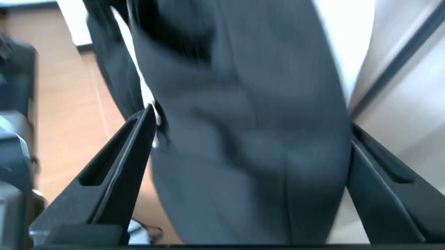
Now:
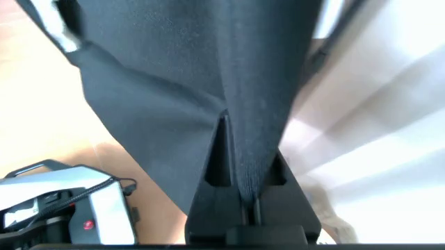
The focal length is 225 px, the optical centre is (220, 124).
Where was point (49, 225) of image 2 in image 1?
out of view
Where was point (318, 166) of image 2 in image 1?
[339, 226]
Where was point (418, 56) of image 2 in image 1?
[426, 134]
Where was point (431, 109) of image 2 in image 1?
out of view
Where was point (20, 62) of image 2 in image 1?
[69, 111]
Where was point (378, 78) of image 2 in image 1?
[393, 148]
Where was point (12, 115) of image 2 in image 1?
[55, 158]
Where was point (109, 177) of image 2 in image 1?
[138, 224]
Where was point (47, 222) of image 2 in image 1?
out of view
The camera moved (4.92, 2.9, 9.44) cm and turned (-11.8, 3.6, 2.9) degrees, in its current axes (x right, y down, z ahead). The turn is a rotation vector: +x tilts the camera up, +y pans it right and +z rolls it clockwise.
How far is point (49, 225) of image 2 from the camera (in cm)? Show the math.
Match in image 1: out of view, so can't triangulate
Estimated depth: about 75.5 cm
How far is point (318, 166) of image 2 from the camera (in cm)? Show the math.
Match in image 1: (339, 226)
Lens distortion: small
Corrected for the turn = (339, 226) rotated by (11.8, -3.6, -2.9) degrees = (318, 167)
Shift in y = 167 - 166 = 1 px, too small to triangulate
Estimated depth: about 102.6 cm
